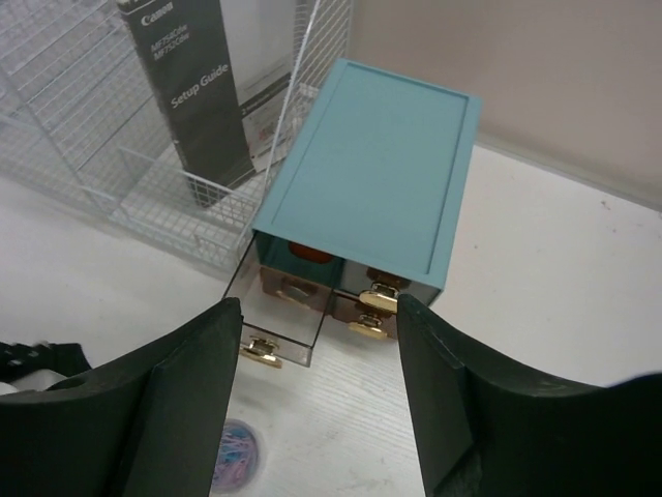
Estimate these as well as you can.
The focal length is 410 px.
If the Canon setup guide were pushed to the right in the image, would it end up nearer the photo's centre?

yes

If the camera were rotated 180 degrees about its viewing axis, would the Canon setup guide appear to the left of the gripper?

no

